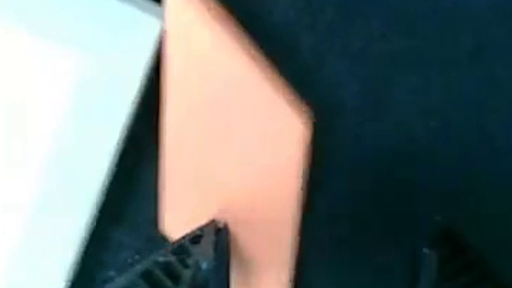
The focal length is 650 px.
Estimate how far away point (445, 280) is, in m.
0.109
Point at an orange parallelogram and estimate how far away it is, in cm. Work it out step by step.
Position in the image: (230, 148)
Opposite edges: (158, 151), (310, 155)
Size in pixels = √((310 − 158)² + (155 − 151)²) = 152 px
True size ≈ 3.0 cm
Depth = focal length × true size ÷ size in pixels = 650 × 3.0 ÷ 152 = 12.8 cm
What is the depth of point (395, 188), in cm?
12.8
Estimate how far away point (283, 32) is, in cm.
11.5
